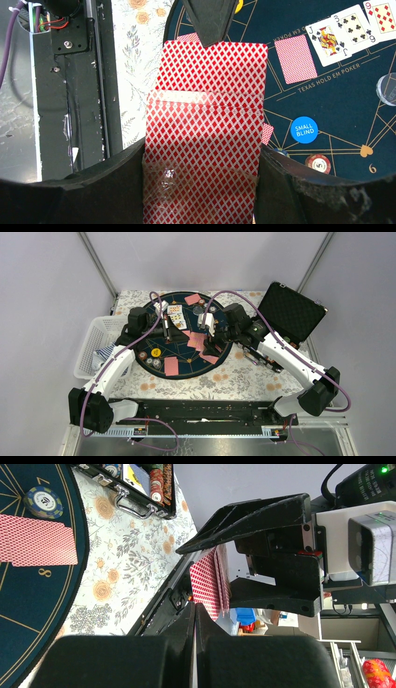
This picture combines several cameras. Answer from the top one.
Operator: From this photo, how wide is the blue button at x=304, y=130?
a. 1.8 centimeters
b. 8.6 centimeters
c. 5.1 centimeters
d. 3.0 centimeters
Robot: c
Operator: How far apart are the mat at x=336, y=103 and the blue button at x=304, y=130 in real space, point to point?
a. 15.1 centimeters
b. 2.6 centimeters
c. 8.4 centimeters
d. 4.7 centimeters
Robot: c
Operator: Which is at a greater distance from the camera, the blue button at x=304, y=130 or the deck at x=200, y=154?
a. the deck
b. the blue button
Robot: b
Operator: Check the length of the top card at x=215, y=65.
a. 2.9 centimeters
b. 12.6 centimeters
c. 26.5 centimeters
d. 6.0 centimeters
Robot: d
